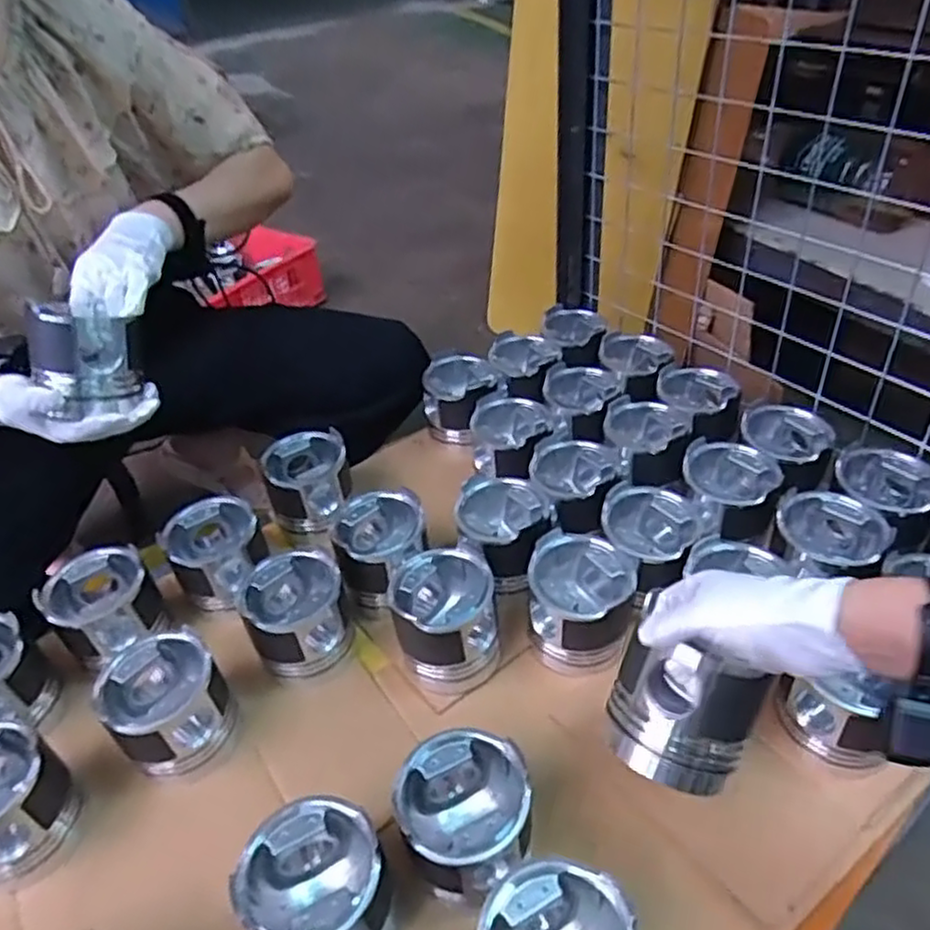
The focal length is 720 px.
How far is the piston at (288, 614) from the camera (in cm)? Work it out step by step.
Opposite edges: (295, 550), (295, 678)
Physical size ≈ 12.5 cm
Size in the image = 678 − 550 = 128 px
Depth = focal length × physical size ÷ size in the image = 720 × 12.5 ÷ 128 = 70.3 cm
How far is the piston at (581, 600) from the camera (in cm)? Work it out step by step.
Opposite edges: (581, 534), (581, 669)
Physical size ≈ 13.0 cm
Size in the image = 669 − 534 = 135 px
Depth = focal length × physical size ÷ size in the image = 720 × 13.0 ÷ 135 = 69.3 cm
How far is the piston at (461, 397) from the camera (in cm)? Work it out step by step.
Opposite edges: (461, 354), (461, 445)
Physical size ≈ 12.2 cm
Size in the image = 445 − 354 = 91 px
Depth = focal length × physical size ÷ size in the image = 720 × 12.2 ÷ 91 = 96.5 cm
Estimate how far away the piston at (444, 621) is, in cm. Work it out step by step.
Opposite edges: (451, 548), (450, 695)
Physical size ≈ 14.2 cm
Size in the image = √((451 − 450)² + (695 − 548)²) = 147 px
Depth = focal length × physical size ÷ size in the image = 720 × 14.2 ÷ 147 = 69.6 cm
